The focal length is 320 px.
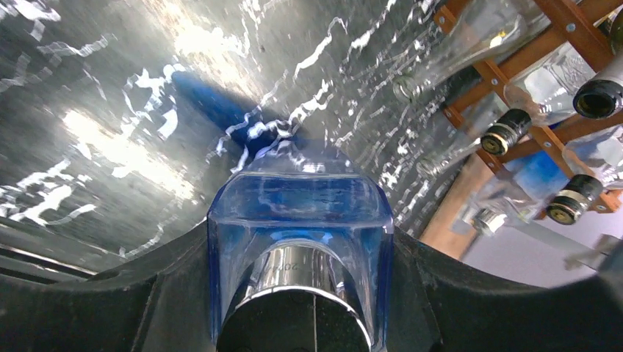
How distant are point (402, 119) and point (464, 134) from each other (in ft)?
0.288

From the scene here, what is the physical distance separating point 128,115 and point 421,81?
27.6 cm

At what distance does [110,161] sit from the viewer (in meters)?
0.274

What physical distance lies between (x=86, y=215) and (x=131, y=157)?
0.067 meters

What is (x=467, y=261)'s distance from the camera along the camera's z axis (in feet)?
2.857

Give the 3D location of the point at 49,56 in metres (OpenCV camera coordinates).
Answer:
(-0.183, -0.087, 0.223)

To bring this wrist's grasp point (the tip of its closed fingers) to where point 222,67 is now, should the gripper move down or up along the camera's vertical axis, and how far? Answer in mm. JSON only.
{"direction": "up", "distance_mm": 121}

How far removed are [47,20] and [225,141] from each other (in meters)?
0.162

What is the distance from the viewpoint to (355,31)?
0.357 metres

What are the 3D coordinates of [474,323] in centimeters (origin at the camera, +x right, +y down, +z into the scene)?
(3.0, 2.5, 5.5)

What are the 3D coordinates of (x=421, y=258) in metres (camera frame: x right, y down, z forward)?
(0.033, 0.023, 0.090)

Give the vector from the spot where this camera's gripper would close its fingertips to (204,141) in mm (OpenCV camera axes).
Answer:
(-98, -55, 164)

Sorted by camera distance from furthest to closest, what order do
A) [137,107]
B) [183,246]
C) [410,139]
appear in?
[410,139] > [137,107] > [183,246]

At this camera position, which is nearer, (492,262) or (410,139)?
(410,139)

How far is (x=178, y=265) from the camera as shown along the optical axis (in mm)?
85

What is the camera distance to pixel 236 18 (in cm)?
28.2

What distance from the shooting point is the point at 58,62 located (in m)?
0.228

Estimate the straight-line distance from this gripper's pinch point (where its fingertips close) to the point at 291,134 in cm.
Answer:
23.1

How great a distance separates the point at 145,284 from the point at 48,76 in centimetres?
24.3

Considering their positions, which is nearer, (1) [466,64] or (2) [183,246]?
(2) [183,246]

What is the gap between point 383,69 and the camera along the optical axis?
0.405 meters

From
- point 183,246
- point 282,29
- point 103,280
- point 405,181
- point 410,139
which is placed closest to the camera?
point 103,280

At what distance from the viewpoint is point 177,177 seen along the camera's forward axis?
31.4 cm

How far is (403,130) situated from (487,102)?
4.64 inches

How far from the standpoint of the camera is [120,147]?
27.4 cm

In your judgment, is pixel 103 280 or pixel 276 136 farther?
pixel 276 136

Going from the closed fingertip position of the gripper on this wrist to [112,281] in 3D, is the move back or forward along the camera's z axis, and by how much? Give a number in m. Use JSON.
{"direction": "back", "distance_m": 0.082}
